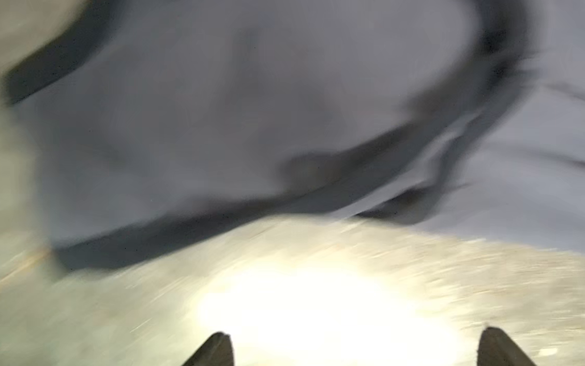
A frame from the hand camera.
### What's the camera's distance to the surface at (241, 90)?
(A) 7.8 cm
(B) 12.4 cm
(C) 19.9 cm
(D) 4.9 cm
C

### Give the depth of the surface at (566, 58) relative to the camera.
(A) 32.2 cm
(B) 20.1 cm
(C) 82.8 cm
(D) 51.6 cm
B

### Is the surface at (212, 5) less than 8 cm away from where the picture was taken?
(A) No
(B) Yes
A

### the depth at the surface at (458, 224)?
(A) 14.4 cm
(B) 20.9 cm
B

### Can you tell how far the surface at (373, 101) is from the camera?
(A) 39.4 cm
(B) 77.3 cm
(C) 20.1 cm
C

